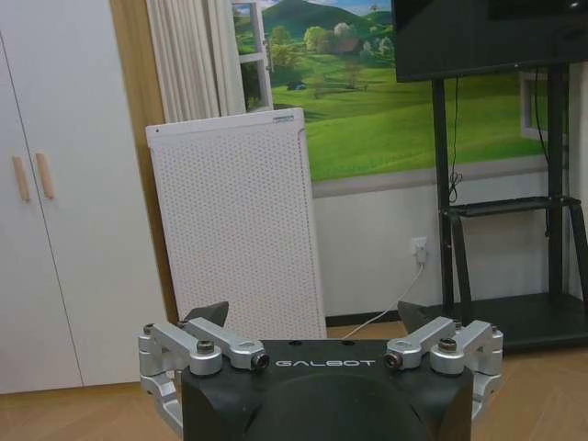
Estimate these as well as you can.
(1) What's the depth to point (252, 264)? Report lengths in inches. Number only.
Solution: 52.3
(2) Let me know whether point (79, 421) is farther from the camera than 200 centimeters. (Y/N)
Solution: N.
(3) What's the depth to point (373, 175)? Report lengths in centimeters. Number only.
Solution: 177.5
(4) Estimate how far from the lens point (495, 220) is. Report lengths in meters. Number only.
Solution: 1.787
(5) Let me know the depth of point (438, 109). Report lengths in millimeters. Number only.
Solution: 1583
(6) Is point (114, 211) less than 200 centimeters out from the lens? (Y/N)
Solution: Y.
